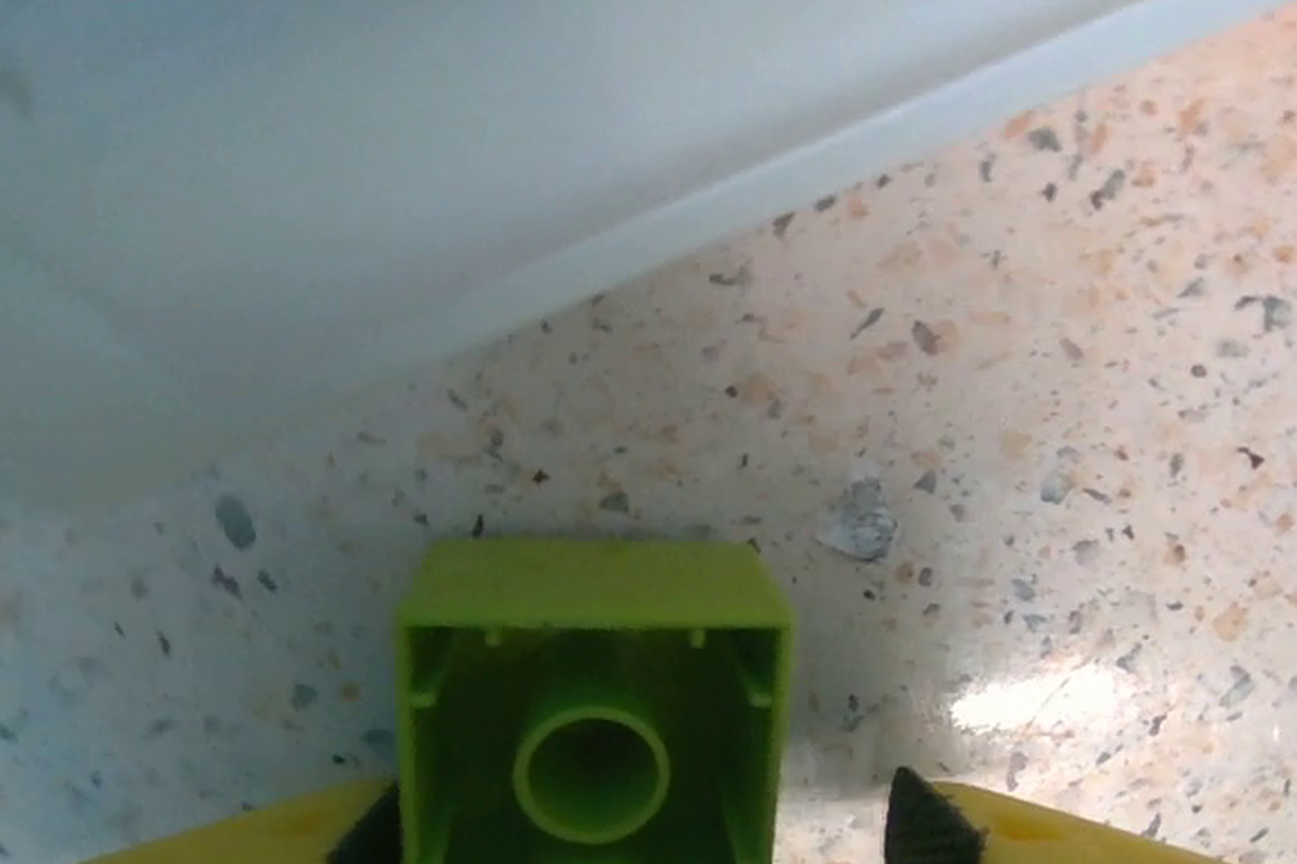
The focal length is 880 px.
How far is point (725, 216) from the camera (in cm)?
8.3
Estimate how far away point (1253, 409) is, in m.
0.092
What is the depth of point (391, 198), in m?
0.080
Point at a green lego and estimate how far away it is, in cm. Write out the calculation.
Pixel: (593, 685)
Opposite edges: (402, 791), (775, 791)
Size in pixels = 775 - 402 = 373 px
True size: about 3.1 cm
Distance from the camera = focal length * true size / size in pixels = 880 * 3.1 / 373 = 7.3 cm
